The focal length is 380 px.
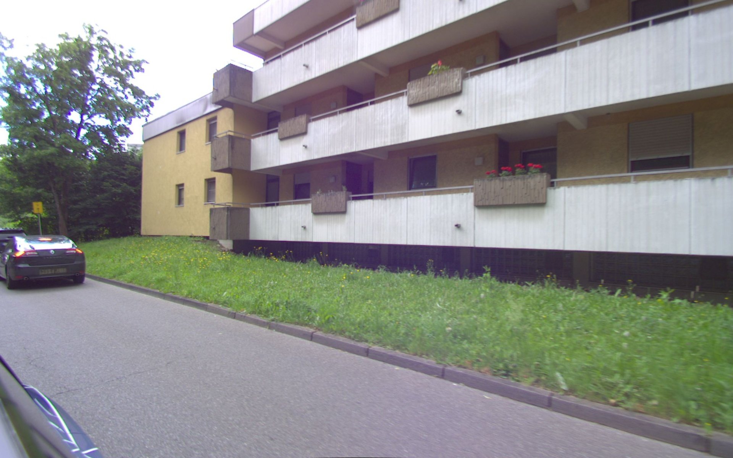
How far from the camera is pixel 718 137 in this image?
284 inches

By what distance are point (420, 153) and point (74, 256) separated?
10406 mm

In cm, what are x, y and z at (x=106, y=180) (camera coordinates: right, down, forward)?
(-1627, -294, 2439)

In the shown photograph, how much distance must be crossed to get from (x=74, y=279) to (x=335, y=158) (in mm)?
8929

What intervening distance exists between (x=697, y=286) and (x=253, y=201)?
1493cm

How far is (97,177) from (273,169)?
16.4 metres

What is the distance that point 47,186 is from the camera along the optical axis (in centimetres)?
2617

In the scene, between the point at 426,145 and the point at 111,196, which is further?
the point at 111,196

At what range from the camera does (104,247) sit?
18.7 metres

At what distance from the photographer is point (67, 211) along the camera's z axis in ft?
81.7

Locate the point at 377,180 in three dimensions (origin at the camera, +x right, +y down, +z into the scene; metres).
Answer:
(0.57, -1.54, 12.84)

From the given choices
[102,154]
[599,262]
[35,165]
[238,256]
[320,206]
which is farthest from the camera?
[102,154]

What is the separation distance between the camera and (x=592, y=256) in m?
8.69

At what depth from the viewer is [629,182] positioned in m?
8.17

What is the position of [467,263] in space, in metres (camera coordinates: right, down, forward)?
(2.96, 0.98, 10.60)

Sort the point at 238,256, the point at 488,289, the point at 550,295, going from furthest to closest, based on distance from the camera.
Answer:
the point at 238,256 → the point at 488,289 → the point at 550,295

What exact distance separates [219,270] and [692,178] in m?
10.8

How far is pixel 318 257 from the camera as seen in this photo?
1499cm

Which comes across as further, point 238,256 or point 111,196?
point 111,196

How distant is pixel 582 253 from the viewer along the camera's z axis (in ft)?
28.6

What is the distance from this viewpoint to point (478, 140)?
10477mm

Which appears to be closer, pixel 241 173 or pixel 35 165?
pixel 241 173

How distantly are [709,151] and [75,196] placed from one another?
3194 cm
